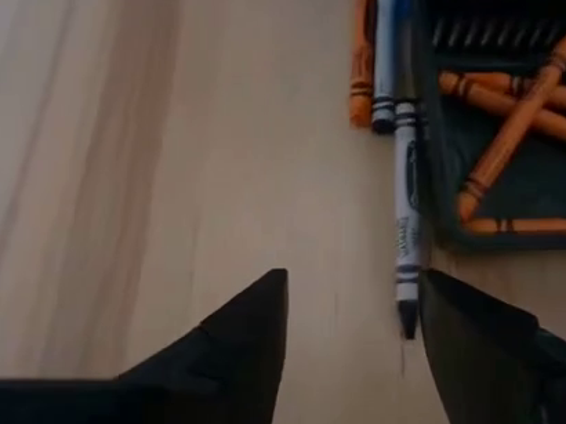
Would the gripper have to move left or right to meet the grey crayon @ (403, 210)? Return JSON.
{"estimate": "right"}
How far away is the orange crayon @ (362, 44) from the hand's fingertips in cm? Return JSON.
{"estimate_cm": 11.5}
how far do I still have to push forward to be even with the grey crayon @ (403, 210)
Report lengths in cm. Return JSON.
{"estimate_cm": 5.3}
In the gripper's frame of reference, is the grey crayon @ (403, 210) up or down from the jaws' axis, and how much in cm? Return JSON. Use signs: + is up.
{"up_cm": 0.2}
